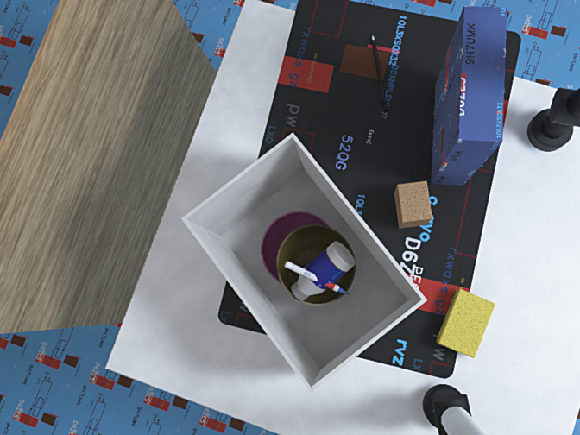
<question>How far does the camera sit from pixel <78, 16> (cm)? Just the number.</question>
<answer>100.4</answer>
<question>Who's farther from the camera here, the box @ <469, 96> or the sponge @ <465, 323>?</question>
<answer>sponge</answer>
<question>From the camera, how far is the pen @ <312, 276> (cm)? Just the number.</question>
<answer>89.5</answer>
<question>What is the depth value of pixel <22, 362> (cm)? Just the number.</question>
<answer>191.5</answer>
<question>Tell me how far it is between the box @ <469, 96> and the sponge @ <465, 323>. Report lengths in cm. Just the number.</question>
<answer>38.8</answer>
